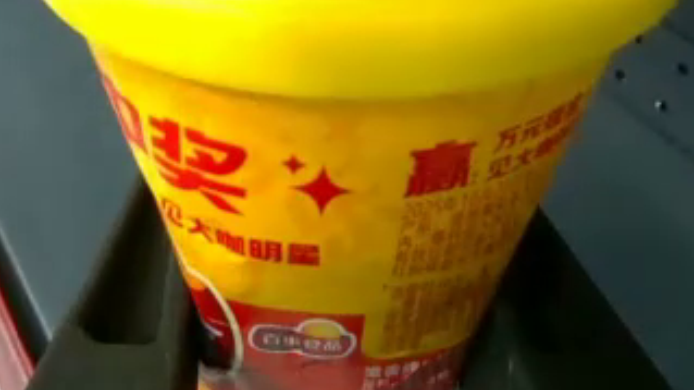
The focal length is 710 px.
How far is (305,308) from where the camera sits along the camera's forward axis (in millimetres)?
80

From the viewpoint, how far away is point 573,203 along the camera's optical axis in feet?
1.108

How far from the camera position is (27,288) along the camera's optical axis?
288 mm

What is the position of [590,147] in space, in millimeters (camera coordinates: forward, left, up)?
(359, -115, 23)

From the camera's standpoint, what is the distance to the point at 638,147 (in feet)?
1.181

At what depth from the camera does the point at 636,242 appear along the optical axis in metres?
0.327

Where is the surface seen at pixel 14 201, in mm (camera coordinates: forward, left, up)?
(313, 153, -4)

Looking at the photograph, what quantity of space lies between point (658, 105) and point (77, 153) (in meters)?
0.279

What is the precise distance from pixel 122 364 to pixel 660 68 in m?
0.327

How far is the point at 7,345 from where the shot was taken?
28.2cm

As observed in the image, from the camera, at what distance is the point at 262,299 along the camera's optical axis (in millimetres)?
79

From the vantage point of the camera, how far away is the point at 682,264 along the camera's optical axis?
0.322m

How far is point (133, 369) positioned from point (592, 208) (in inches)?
11.46

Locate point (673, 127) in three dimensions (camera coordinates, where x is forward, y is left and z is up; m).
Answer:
(0.356, -0.152, 0.032)

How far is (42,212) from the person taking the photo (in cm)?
31.1
